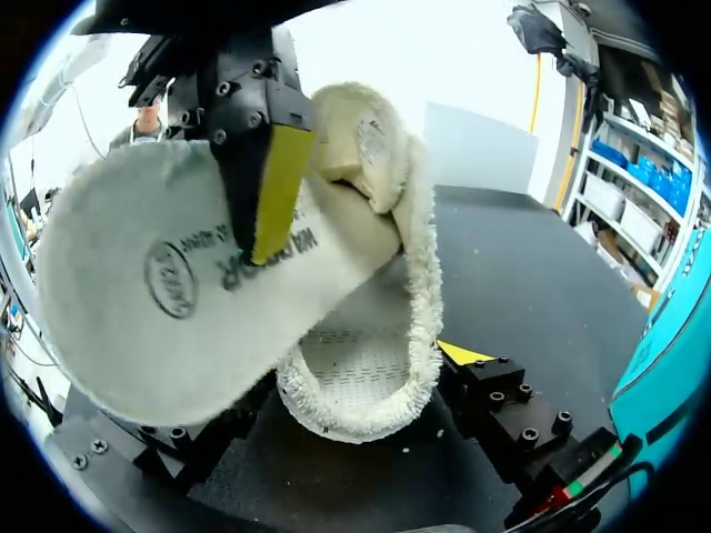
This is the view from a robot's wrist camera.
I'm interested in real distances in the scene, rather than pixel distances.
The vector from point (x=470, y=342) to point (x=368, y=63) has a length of 1.622m.
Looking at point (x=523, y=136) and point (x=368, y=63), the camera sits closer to point (x=523, y=136).
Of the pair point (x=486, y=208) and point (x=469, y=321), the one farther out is point (x=486, y=208).
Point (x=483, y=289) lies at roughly 0.168m from the camera.
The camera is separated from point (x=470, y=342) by 0.130m.
